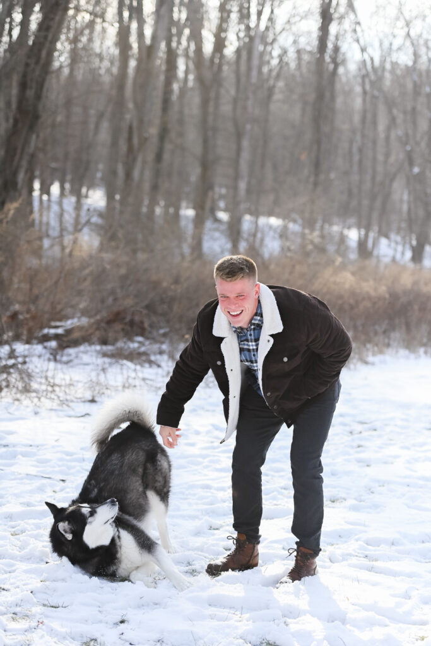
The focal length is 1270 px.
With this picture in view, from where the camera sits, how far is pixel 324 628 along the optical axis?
6.06 m

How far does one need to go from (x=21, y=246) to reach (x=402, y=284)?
1234 cm

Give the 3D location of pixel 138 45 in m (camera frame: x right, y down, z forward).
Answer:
(-1.85, -6.68, 30.69)

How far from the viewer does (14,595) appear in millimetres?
6512

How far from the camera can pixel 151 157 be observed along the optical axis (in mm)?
54187

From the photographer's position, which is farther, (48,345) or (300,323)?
(48,345)

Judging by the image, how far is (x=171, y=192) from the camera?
160 feet

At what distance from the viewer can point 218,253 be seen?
99.0 ft

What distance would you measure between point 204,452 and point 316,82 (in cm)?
2833

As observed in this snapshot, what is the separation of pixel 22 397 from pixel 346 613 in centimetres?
870

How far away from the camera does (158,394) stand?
1591cm

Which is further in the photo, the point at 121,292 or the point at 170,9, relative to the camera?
the point at 170,9

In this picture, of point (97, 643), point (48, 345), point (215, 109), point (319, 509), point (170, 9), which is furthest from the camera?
point (215, 109)

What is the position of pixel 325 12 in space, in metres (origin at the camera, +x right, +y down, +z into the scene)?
(3.21, -9.03, 37.00)

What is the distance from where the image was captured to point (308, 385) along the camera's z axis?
6.95m

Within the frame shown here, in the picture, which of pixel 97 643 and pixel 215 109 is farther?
pixel 215 109

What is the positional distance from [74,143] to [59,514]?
50.6m

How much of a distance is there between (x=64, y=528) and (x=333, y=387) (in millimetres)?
1712

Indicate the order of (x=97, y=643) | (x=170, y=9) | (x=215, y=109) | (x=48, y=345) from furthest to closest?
(x=215, y=109), (x=170, y=9), (x=48, y=345), (x=97, y=643)

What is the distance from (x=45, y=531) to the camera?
326 inches

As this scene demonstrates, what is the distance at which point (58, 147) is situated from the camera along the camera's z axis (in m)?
53.9

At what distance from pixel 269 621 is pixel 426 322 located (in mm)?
19872

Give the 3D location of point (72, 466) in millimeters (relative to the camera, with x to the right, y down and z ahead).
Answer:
(-1229, 1232, 10930)
